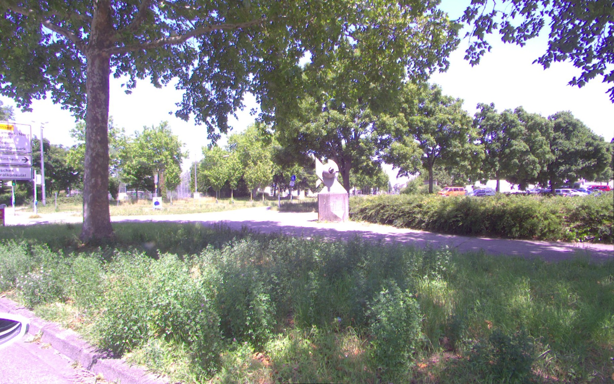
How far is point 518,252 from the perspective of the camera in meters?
7.62

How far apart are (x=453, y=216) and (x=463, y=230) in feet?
1.82

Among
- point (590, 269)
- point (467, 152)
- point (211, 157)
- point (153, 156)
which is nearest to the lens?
point (590, 269)

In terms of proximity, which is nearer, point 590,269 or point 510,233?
point 590,269

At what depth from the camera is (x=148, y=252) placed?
674 centimetres

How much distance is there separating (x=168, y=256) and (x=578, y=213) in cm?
1114

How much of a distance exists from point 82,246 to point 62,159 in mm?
56568

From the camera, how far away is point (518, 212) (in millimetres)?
9612

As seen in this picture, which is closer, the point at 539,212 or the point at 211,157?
the point at 539,212

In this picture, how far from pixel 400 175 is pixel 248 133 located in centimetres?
3877

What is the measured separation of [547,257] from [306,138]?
20.6 metres

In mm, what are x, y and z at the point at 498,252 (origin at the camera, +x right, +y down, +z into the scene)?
(4521, 1248, 7434)

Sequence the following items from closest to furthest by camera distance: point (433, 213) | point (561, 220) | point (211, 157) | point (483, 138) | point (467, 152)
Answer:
point (561, 220)
point (433, 213)
point (467, 152)
point (483, 138)
point (211, 157)

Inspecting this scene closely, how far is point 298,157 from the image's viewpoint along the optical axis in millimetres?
24221

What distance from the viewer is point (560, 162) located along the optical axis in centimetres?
3275

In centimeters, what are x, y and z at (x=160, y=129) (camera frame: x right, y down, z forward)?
(-2618, -1170, 5598)

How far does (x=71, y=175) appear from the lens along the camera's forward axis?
5342cm

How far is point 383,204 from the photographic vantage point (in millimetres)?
14249

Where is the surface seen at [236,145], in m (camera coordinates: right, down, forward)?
(-15.86, -11.16, 70.08)

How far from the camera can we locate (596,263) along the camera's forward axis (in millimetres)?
5601

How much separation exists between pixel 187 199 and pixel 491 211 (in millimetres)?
55727

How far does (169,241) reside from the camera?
8.20 metres
